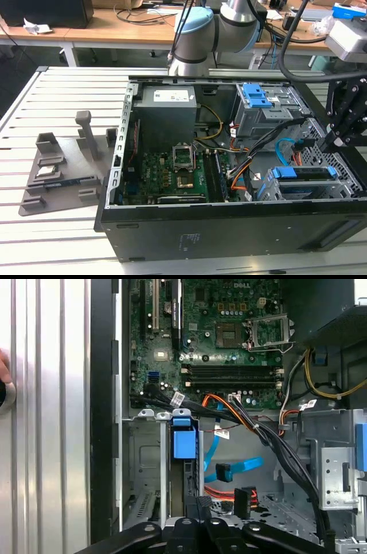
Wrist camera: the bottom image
depth check: point (262, 318) beyond point (194, 544)? Return JSON.
Answer: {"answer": true}
depth check: point (334, 292) beyond the motherboard located at (230, 347)? Return JSON.
Answer: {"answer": false}
I want to know how far point (311, 512) is from the motherboard located at (230, 347). Give it in centimeters. Return JSON.
Answer: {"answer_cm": 27.1}
distance point (334, 292) and point (194, 544)
Give it in centimeters. Return JSON.
Answer: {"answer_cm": 32.3}
Depth estimate for point (311, 512), please. Give it in centimeters. Return JSON.
Answer: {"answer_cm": 31.3}
Estimate how far from the lens point (361, 456) is. Give it in centimeters. Return JSON.
Answer: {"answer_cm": 22.1}
What distance is point (167, 301) from the camera at (centimeters)? Return JSON.
Answer: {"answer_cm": 36.8}
Checking: how far is point (11, 503) from my camera right now (centimeters)? Return JSON.
Answer: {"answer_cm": 36.7}
